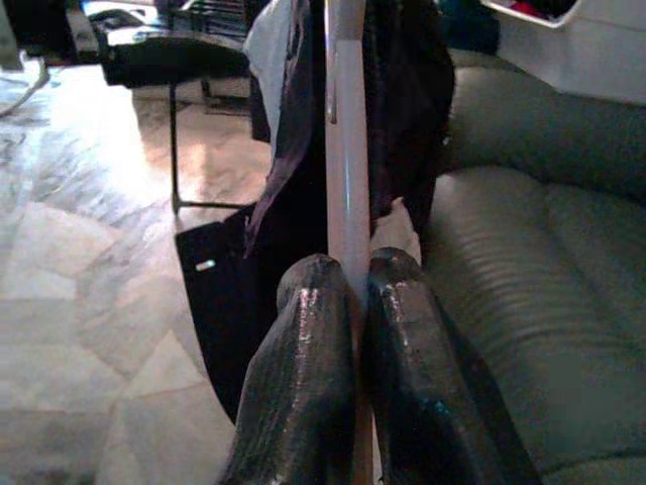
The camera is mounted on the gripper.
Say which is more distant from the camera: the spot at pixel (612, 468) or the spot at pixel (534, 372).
That would be the spot at pixel (534, 372).

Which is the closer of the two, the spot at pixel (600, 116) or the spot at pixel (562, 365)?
It's the spot at pixel (562, 365).

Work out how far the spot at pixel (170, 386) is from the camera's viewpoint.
I'd say 0.837 m.

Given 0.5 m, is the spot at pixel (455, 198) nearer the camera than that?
No

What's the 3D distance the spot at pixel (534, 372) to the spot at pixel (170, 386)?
Close to 0.684 m.

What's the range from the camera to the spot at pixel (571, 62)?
That's 0.776 m.

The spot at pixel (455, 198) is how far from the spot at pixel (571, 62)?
About 0.374 m.

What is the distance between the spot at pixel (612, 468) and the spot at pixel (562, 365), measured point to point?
Best guess: 0.109 m.

